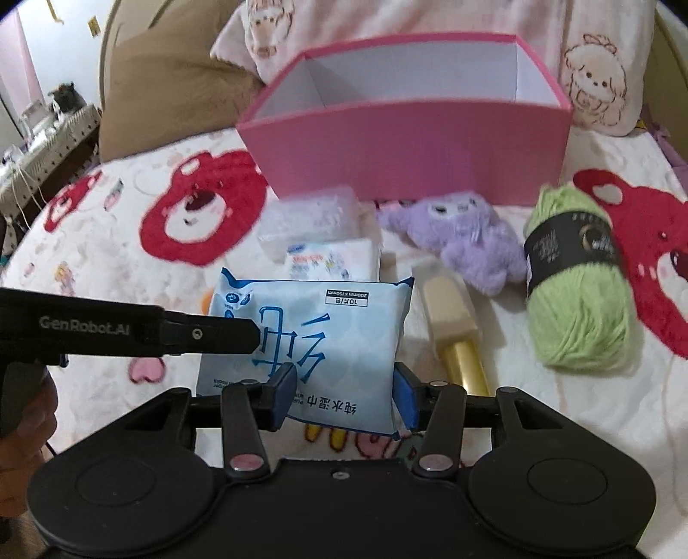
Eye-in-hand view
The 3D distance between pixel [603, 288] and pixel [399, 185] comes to 8 inches.
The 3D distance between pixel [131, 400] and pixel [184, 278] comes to 5 inches.
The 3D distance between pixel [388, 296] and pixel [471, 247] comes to 4 inches.
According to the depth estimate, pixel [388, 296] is 6 inches from the camera.
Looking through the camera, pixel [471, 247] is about 8 inches away.
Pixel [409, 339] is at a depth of 8 inches.
